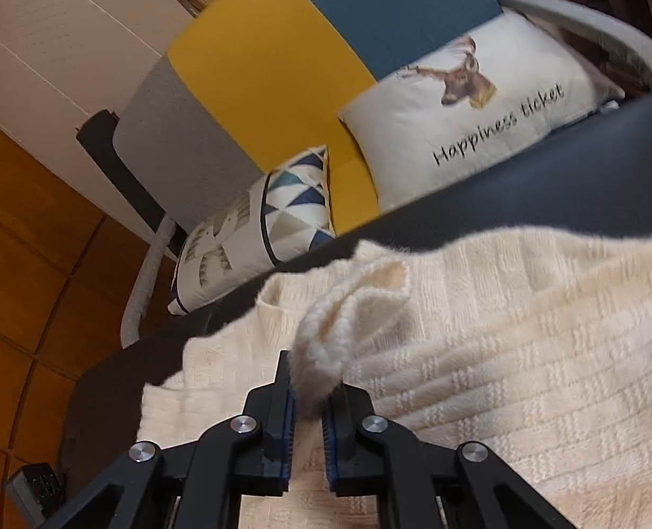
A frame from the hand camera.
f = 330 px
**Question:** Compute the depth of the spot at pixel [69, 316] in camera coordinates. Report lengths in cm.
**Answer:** 99.4 centimeters

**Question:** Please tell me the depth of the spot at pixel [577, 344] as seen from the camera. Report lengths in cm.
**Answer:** 13.7 centimeters

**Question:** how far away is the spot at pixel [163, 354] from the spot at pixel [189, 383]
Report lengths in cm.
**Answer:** 19.4 centimeters

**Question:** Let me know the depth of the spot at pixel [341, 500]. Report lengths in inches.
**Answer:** 6.5 inches

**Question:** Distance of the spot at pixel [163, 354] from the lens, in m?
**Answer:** 0.472 meters

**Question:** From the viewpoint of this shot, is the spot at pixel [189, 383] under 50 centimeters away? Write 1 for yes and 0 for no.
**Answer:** 1

